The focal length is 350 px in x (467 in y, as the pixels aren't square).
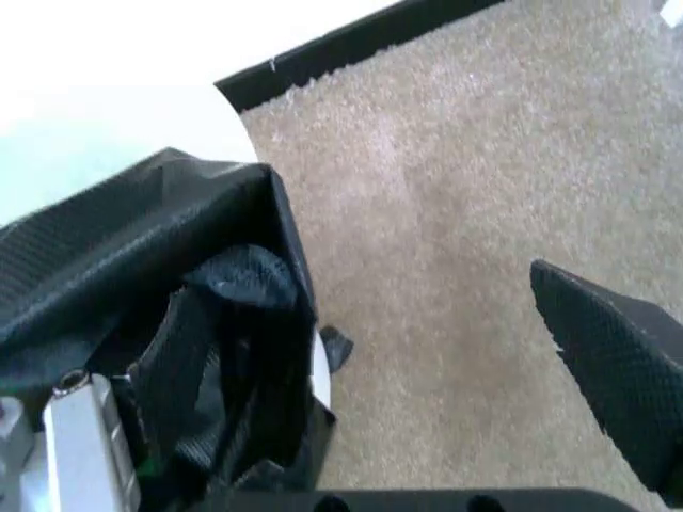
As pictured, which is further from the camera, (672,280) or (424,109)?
(424,109)

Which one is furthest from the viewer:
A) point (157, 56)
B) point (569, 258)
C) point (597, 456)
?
point (157, 56)

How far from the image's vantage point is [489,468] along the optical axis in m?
0.339

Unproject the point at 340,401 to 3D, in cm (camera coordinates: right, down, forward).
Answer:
(0.3, 12.2, 39.4)

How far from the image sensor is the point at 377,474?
1.176 ft

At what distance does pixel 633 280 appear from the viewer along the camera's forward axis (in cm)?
36.5

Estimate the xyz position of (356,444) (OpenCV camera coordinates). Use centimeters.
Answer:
(2.0, 15.0, 37.3)

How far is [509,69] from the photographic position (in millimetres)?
486

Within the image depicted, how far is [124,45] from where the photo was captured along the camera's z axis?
1.490ft

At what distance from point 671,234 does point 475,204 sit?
20.2cm

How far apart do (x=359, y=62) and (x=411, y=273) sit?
279mm

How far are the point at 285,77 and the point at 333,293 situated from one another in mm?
274

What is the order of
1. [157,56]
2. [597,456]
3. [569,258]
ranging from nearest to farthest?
[597,456]
[569,258]
[157,56]

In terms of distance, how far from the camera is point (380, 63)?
1.761ft

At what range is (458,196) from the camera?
44.0 centimetres

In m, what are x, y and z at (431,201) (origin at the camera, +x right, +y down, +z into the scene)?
(0.120, -0.055, 0.447)

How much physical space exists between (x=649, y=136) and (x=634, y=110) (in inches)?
1.26

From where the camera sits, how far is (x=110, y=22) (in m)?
0.433

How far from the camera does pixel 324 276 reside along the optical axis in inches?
17.60

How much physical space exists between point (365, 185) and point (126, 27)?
343 mm

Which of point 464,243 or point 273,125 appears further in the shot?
point 273,125

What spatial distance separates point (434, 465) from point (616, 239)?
0.276 m

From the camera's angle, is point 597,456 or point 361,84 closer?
point 597,456
